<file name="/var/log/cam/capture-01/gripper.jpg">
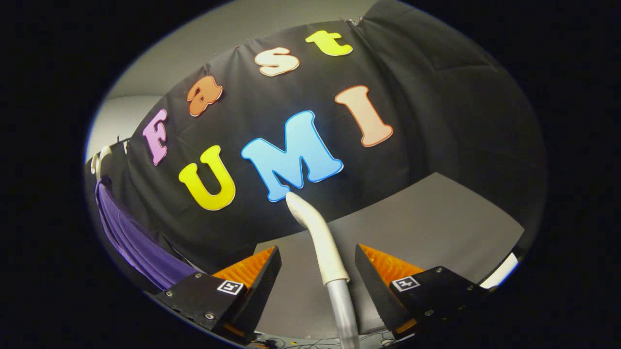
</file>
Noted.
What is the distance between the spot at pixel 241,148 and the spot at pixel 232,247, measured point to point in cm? 54.6 cm
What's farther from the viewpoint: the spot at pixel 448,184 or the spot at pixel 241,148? The spot at pixel 241,148
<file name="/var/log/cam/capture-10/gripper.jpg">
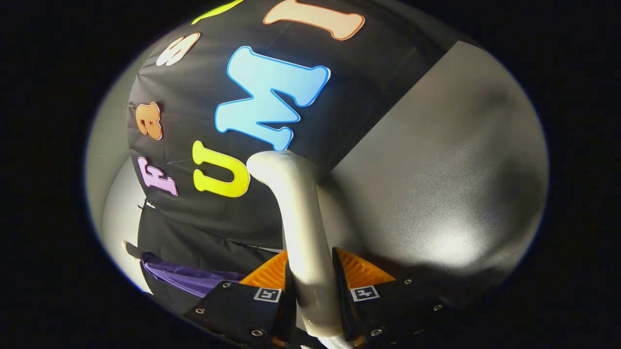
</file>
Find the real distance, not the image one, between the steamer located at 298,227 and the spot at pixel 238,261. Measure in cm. 101.9 cm
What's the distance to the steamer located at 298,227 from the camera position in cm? 11.5 cm
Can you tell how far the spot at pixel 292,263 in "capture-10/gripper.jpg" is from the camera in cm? 10.3 cm
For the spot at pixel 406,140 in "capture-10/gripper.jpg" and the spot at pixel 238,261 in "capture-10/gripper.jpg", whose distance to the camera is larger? The spot at pixel 238,261 in "capture-10/gripper.jpg"
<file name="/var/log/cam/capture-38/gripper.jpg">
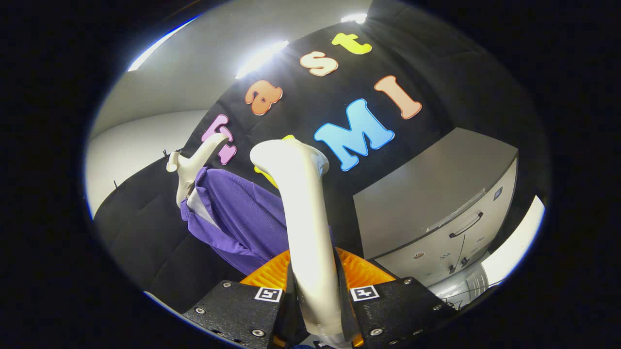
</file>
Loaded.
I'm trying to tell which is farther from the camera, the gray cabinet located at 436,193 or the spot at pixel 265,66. The spot at pixel 265,66
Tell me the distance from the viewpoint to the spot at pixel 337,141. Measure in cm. 77.3 cm
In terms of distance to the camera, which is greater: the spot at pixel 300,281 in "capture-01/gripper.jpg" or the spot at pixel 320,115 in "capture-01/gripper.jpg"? The spot at pixel 320,115 in "capture-01/gripper.jpg"
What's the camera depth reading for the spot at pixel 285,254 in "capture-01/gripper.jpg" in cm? 30.2 cm
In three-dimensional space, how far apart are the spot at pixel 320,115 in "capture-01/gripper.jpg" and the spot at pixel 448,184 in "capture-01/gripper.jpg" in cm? 51.9 cm
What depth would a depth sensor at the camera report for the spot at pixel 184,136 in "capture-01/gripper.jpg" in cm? 54.0 cm
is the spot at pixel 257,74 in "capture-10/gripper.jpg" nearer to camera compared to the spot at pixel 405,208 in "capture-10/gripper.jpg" No
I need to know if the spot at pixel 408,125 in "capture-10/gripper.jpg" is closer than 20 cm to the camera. Yes
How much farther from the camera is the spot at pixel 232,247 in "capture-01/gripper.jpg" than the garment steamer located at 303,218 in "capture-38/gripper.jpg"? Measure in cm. 52.8 cm
